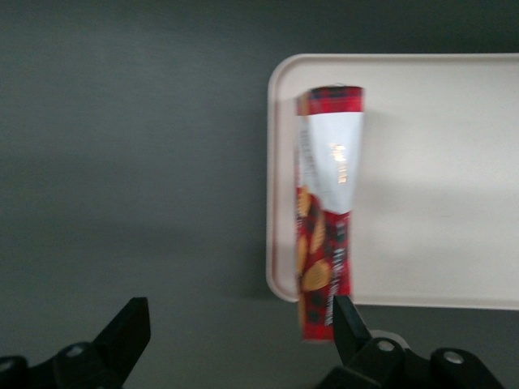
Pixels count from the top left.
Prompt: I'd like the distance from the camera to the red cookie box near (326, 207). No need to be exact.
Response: 20 cm

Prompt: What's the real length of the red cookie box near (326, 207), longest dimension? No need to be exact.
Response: 17 cm

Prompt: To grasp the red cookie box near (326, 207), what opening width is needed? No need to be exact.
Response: 4 cm

